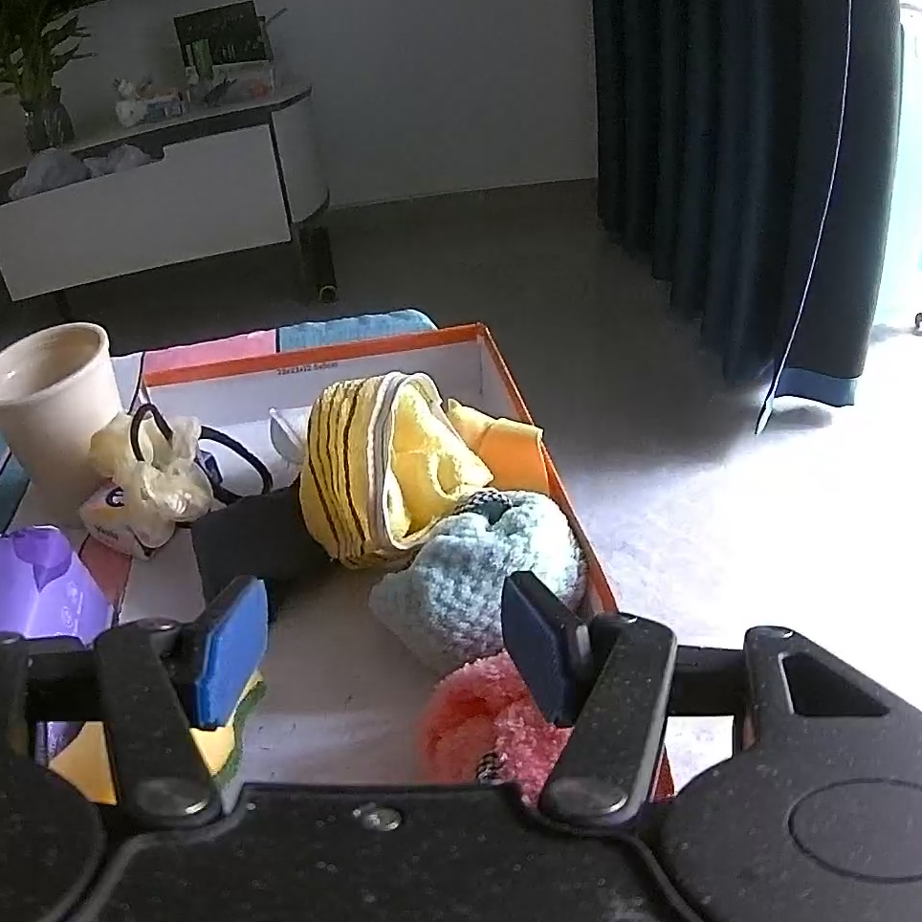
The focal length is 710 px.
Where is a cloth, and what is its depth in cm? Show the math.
Location: (388, 463)
Endpoints: (302, 511), (447, 420)
Size in the image = √((447 - 302)² + (511 - 420)²) = 171 px
Physical size ≈ 7.7 cm
Depth = focal length × physical size / size in the image = 710 × 7.7 / 171 = 32.0 cm
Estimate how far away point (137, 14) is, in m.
1.31
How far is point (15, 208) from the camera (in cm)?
113.8
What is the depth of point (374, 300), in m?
1.39
